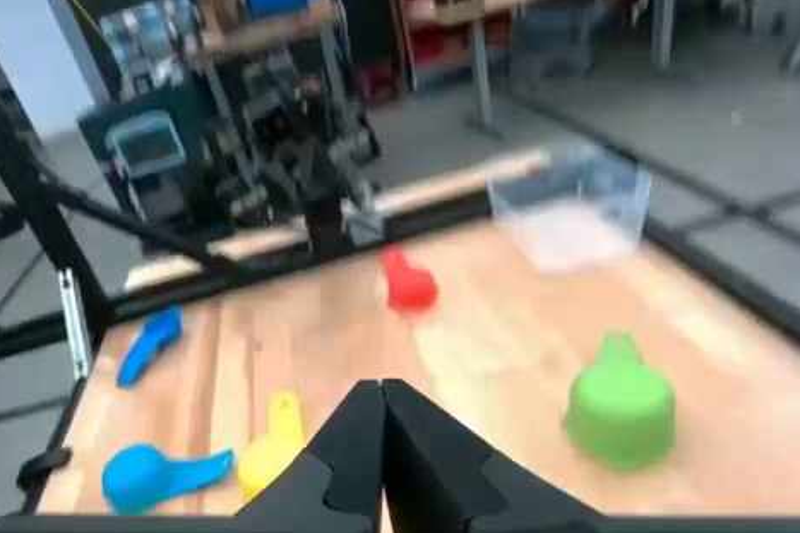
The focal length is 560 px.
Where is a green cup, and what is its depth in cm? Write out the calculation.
Position in the image: (619, 420)
Opposite edges: (593, 455), (654, 370)
Apparent size = √((654 − 593)² + (455 − 370)²) = 105 px
Actual size ≈ 7.8 cm
Depth = focal length × actual size ÷ apparent size = 560 × 7.8 ÷ 105 = 41.6 cm
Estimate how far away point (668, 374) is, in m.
0.472
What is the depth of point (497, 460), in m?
0.072
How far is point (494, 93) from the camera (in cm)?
380.4
